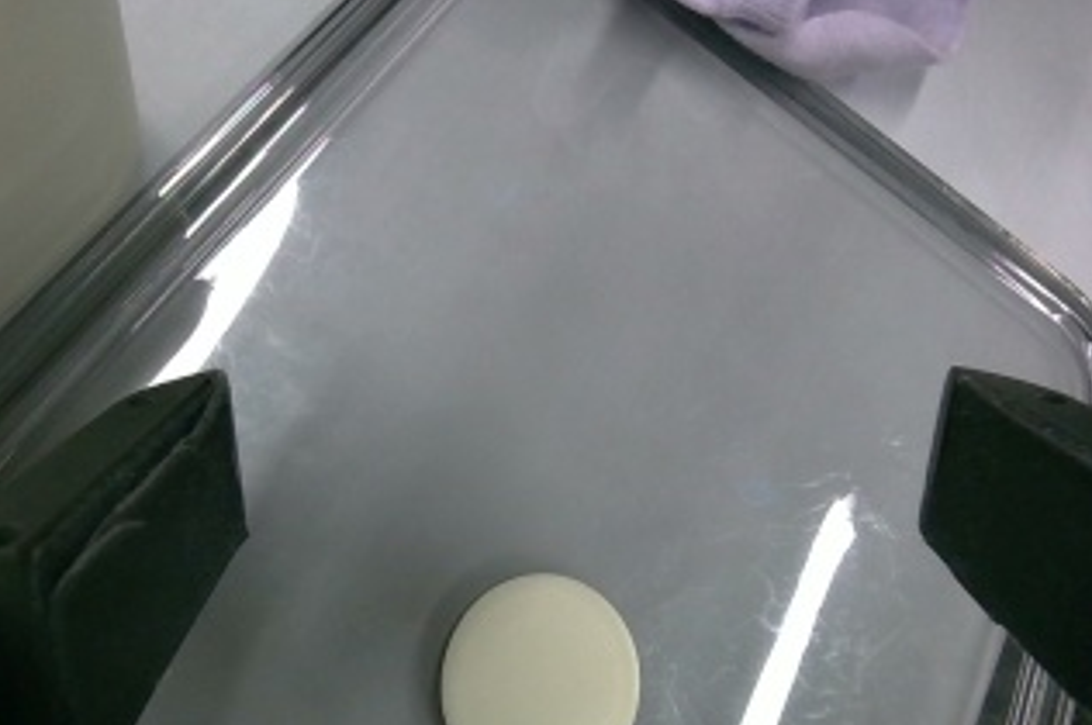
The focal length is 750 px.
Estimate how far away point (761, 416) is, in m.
0.158
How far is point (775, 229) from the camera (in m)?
0.171
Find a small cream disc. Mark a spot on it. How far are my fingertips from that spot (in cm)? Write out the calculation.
Where the fingertips would meet: pixel (571, 402), depth ~ 11.4 cm
Small cream disc: pixel (540, 664), depth ~ 12.7 cm
Forward = object depth - fingertip depth = 12.7 - 11.4 = 1.3 cm
Right of the fingertips ~ -0.4 cm
Down from the fingertips ~ 4.5 cm
Distance = sqrt(forward**2 + right**2 + down**2) = sqrt(1.3**2 + (-0.4)**2 + 4.5**2) = 4.7 cm
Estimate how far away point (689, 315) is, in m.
0.158
